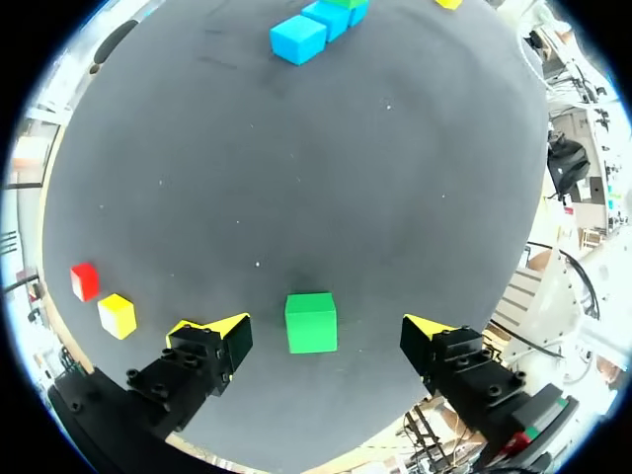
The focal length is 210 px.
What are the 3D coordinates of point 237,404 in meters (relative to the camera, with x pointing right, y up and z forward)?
(-0.093, -0.171, 0.153)

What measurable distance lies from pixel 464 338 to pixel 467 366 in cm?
1.5

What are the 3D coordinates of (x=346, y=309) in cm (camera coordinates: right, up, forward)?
(1.5, -5.0, 14.8)

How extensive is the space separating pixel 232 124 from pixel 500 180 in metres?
0.246

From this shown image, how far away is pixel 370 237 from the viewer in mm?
142

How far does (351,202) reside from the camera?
0.138 meters

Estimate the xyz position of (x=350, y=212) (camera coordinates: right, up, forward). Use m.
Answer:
(0.016, 0.019, 0.139)

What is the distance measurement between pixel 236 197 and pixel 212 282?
0.065 meters

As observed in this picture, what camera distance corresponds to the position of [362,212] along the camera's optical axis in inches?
5.49

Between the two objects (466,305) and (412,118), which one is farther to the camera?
(466,305)

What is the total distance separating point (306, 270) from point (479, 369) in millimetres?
118

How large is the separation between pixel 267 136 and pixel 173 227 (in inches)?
3.83

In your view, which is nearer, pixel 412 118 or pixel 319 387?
pixel 412 118

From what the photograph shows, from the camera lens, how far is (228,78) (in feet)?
0.377

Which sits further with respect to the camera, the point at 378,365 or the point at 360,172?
the point at 378,365

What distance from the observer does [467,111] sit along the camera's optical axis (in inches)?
5.36

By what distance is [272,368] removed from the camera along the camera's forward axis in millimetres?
149

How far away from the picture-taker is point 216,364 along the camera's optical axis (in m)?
0.064

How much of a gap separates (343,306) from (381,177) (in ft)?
0.318

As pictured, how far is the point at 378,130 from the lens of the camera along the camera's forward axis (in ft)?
0.436

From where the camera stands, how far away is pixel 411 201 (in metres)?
0.142
